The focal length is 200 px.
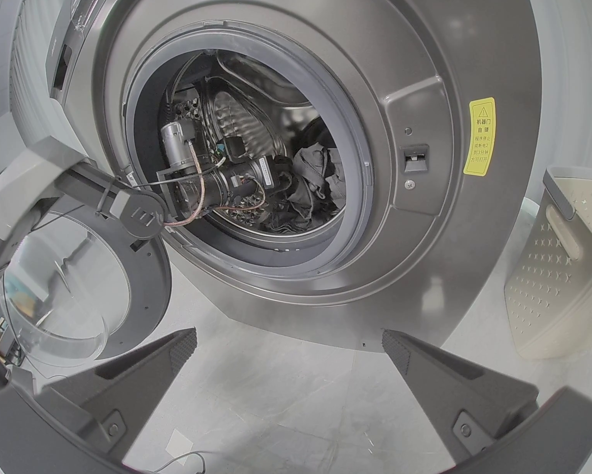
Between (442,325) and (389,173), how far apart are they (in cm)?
27.4

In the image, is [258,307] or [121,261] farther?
[258,307]

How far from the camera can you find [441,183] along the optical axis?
13.2cm

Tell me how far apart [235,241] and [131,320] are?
0.938 ft

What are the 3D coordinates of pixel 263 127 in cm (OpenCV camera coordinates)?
(-7.4, -25.4, 42.6)

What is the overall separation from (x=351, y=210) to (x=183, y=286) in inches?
36.03

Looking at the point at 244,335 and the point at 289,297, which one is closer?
the point at 289,297

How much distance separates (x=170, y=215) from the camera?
0.205 metres

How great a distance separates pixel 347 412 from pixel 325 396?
0.202 feet

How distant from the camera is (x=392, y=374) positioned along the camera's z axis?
38.1 centimetres

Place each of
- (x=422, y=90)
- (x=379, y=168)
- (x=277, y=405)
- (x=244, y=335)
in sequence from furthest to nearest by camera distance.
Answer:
(x=244, y=335), (x=277, y=405), (x=379, y=168), (x=422, y=90)

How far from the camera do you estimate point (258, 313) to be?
473mm

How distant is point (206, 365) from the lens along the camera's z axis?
0.525 meters

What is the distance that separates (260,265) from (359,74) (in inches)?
11.22

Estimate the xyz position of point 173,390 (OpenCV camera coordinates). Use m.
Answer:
(-0.382, 0.495, 0.476)

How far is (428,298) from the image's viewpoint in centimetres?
22.7

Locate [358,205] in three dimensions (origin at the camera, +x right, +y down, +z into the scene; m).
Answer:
(0.055, -0.028, 0.171)

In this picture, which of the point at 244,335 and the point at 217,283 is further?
the point at 244,335

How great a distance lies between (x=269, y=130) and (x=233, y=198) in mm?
261

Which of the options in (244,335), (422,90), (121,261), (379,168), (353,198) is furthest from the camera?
(244,335)

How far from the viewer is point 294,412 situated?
1.242 ft

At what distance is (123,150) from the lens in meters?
0.222

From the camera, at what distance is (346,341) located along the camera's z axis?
42.1 cm
